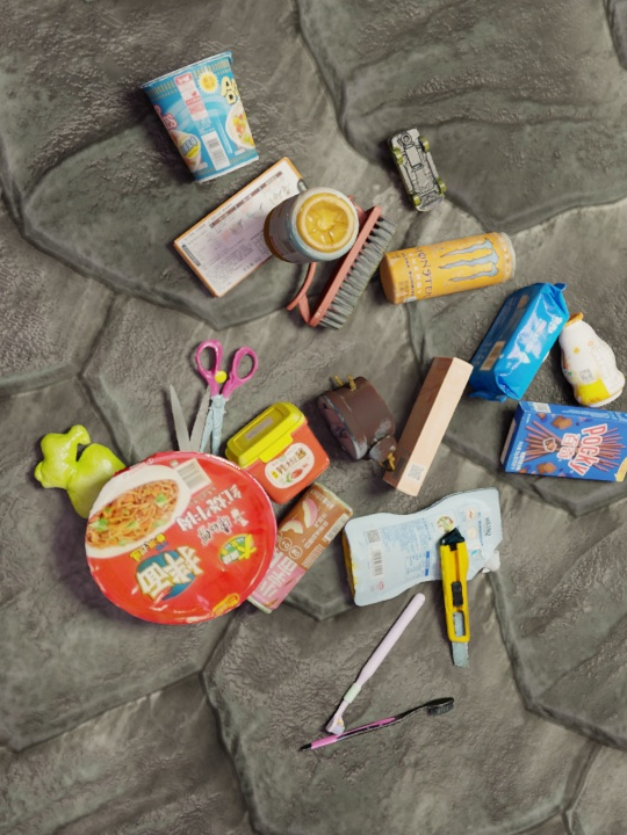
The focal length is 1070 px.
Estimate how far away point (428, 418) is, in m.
1.18
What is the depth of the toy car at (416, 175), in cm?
118.4
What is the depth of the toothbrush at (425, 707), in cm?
125.3
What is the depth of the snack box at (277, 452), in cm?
115.5
